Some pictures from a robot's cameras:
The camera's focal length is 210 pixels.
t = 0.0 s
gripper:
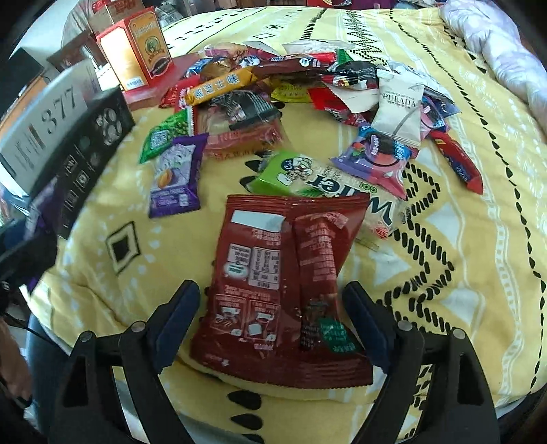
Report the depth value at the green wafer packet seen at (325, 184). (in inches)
5.1 inches
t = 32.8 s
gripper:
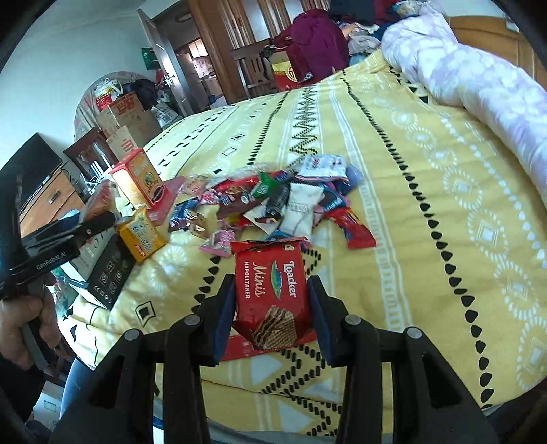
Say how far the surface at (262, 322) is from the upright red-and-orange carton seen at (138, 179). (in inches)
17.6 inches
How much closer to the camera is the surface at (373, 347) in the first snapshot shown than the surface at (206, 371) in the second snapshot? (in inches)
4.4 inches
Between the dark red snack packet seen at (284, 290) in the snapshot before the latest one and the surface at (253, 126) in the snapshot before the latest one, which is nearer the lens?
the dark red snack packet seen at (284, 290) in the snapshot before the latest one
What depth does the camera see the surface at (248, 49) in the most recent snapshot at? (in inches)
55.2 inches
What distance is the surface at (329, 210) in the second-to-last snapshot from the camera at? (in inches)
3.9 inches
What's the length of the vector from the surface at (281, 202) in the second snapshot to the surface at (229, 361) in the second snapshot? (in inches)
8.5 inches
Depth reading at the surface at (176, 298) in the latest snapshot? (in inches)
10.6 inches
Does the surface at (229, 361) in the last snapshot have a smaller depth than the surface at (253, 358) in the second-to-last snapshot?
no
